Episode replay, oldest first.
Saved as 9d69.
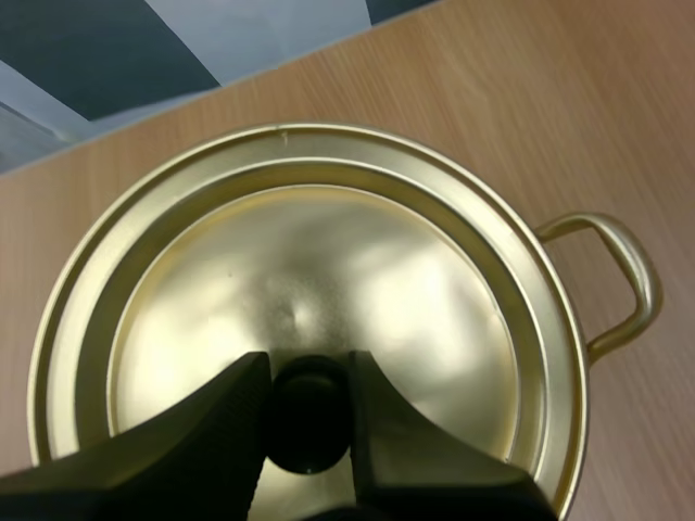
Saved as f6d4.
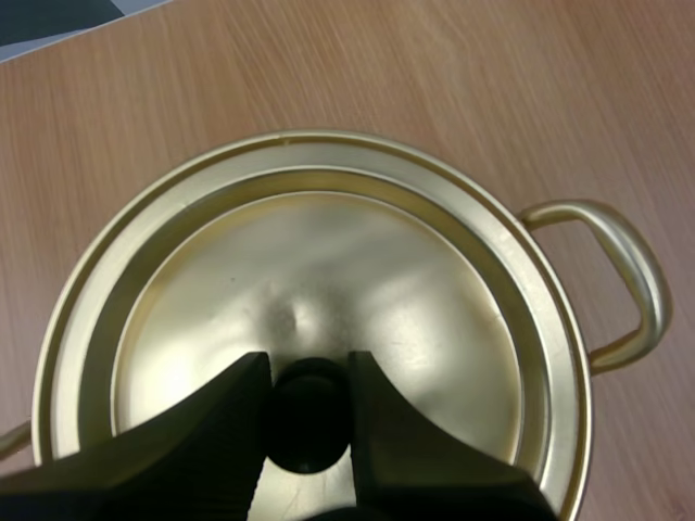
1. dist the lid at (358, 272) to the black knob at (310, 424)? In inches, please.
around 2.2 inches
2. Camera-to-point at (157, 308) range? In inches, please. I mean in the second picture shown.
around 5.9 inches
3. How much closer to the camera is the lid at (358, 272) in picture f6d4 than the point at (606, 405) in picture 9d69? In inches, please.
2.8 inches
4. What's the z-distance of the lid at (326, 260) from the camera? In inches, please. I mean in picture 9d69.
around 5.9 inches
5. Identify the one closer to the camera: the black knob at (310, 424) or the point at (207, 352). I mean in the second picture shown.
the black knob at (310, 424)
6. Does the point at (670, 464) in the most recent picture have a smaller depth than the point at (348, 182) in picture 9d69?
no
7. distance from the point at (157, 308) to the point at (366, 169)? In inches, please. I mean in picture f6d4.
around 3.5 inches
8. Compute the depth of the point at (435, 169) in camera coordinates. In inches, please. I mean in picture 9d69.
around 5.6 inches
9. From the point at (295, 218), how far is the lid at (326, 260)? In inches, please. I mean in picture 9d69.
around 0.8 inches
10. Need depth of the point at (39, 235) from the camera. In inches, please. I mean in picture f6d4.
around 9.7 inches
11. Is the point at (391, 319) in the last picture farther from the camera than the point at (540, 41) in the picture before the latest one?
no
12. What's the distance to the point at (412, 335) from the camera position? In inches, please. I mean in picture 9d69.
around 5.7 inches
